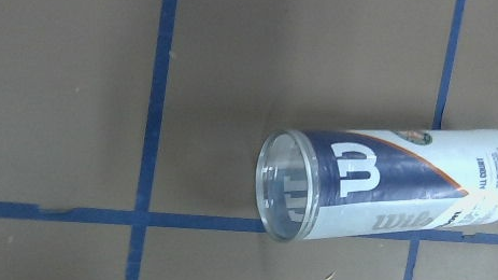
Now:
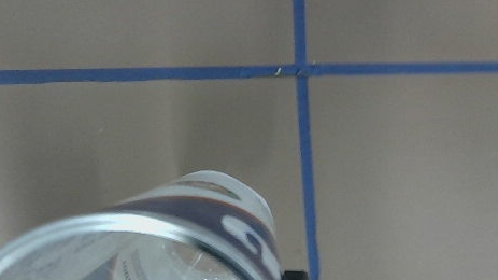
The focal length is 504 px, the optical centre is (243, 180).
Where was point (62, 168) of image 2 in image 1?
out of view
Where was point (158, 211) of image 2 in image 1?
moved
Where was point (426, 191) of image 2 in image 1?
out of view
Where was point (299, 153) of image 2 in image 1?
[447, 30]
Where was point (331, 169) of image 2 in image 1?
[468, 54]
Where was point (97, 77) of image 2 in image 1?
out of view
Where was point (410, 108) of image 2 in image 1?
out of view
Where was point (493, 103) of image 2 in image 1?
out of view
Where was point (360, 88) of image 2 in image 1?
out of view
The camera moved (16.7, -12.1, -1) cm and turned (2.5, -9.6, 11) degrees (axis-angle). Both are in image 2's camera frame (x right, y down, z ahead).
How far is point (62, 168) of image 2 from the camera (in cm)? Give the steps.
In image 1: out of view, so can't triangulate
Depth: about 35.7 cm
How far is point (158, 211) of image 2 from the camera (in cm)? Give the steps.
In image 1: it moved, so can't triangulate
Depth: about 13.5 cm
